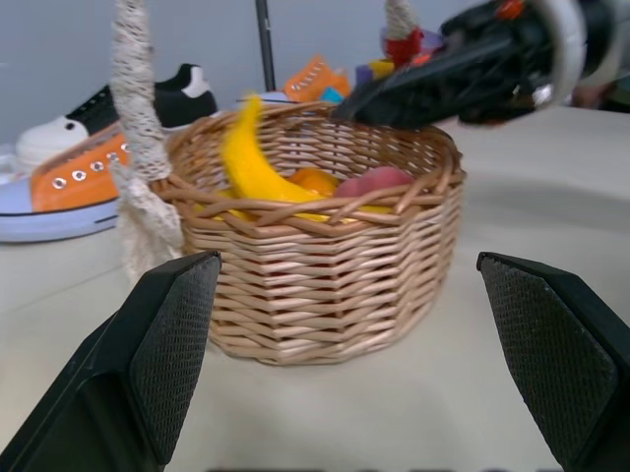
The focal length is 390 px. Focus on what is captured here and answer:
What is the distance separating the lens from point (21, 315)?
26.8 cm

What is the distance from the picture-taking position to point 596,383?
0.200ft

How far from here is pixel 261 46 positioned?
3.184 ft

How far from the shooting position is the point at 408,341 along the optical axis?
0.746ft

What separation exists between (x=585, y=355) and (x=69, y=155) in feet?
1.44

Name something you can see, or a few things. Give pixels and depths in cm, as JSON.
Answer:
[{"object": "wicker basket", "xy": [325, 265], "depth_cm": 18.5}]

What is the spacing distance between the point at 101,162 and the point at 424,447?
37.7cm

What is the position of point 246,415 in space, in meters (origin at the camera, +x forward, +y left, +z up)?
(0.190, 0.034, -0.087)

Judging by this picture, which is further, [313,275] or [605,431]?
[313,275]

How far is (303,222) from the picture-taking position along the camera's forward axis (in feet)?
0.57

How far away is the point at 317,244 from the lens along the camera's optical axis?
179mm

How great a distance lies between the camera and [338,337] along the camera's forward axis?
0.21 meters

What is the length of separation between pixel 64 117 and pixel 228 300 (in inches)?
18.10

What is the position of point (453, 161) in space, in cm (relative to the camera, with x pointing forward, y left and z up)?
(22.2, -7.9, 4.4)

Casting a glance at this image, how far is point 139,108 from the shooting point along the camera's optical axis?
0.593ft

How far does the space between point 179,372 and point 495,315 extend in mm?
75

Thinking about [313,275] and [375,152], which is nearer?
[313,275]

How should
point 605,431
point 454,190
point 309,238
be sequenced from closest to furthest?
point 605,431, point 309,238, point 454,190
